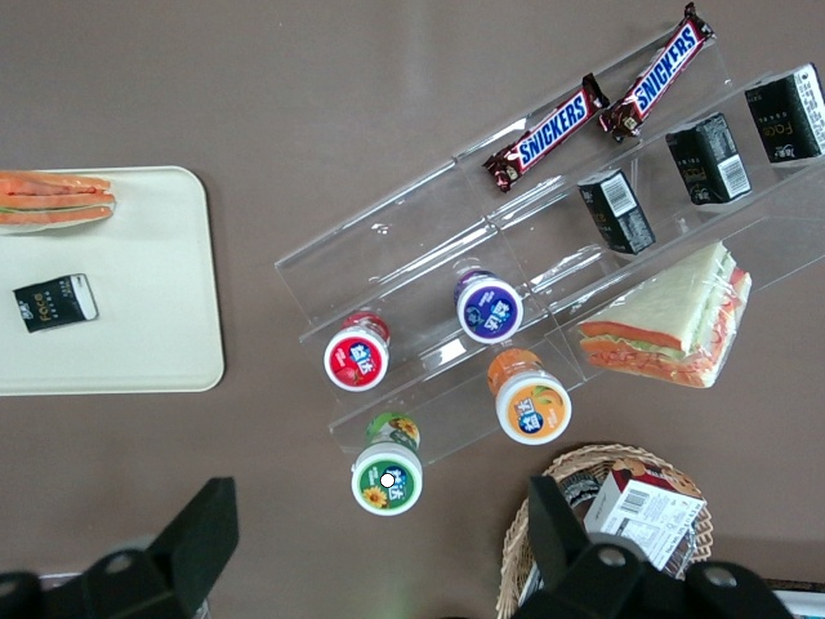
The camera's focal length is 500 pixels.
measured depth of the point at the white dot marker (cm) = 38.5
